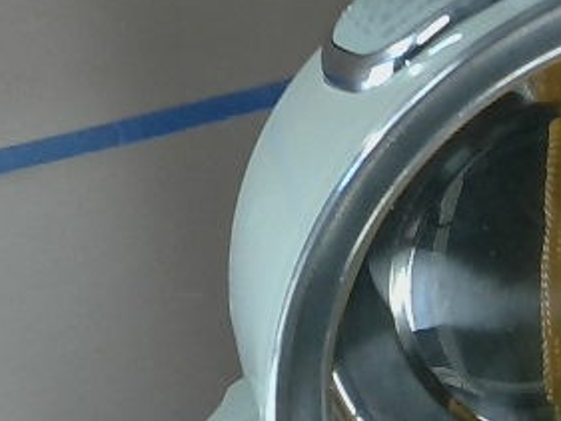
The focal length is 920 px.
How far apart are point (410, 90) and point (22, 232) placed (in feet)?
0.620

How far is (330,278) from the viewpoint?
229mm

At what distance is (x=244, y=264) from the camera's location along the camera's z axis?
0.255 meters

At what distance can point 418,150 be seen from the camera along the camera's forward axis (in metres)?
0.221

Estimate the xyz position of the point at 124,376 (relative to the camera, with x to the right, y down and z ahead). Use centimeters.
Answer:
(-6.2, 6.6, 37.1)

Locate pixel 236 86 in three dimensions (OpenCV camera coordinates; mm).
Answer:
(-16, -46, 341)

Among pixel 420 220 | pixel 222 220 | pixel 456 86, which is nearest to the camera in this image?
pixel 456 86

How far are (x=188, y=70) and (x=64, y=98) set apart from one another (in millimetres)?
47

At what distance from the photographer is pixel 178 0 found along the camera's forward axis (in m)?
0.329

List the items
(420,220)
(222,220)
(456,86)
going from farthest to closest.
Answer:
(222,220), (420,220), (456,86)

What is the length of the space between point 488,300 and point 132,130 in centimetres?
14.1

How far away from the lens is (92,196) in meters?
0.347

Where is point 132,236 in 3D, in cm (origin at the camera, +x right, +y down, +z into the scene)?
(-5.7, 1.0, 35.4)

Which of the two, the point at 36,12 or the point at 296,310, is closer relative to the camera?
the point at 296,310

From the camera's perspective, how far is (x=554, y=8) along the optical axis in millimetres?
212

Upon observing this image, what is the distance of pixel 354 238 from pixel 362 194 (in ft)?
0.039

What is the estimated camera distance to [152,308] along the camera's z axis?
364mm

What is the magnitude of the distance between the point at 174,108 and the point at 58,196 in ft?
0.183

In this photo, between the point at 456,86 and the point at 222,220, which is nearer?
the point at 456,86

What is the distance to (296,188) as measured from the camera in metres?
0.232

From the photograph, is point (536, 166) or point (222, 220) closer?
point (536, 166)

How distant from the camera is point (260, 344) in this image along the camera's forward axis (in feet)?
0.777
